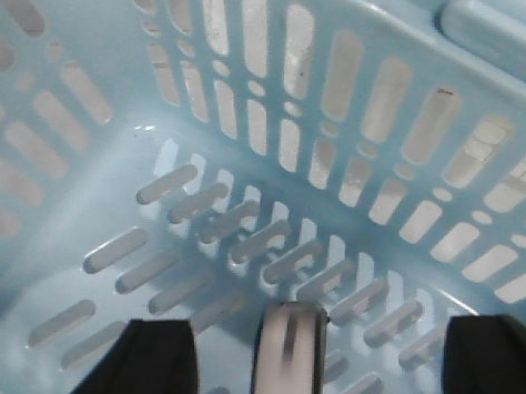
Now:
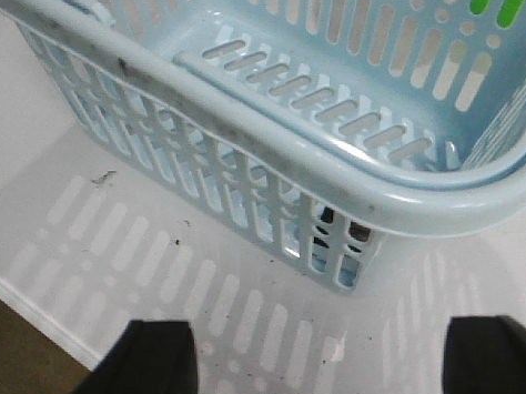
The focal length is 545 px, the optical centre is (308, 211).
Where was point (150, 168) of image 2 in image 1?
out of view
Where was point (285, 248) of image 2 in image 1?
out of view
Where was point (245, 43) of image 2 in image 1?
[197, 171]
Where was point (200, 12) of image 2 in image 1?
[129, 127]
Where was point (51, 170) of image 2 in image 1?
out of view
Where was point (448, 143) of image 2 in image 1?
hidden
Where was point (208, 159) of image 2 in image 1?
out of view
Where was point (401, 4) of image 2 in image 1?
[419, 189]
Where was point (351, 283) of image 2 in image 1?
out of view
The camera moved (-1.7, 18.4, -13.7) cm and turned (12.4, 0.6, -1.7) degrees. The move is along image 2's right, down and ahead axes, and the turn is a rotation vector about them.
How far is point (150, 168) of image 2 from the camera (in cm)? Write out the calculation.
In image 1: out of view, so can't triangulate
Estimated depth ≈ 37.0 cm
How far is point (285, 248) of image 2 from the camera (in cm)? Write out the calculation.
In image 1: out of view, so can't triangulate
Estimated depth ≈ 34.1 cm
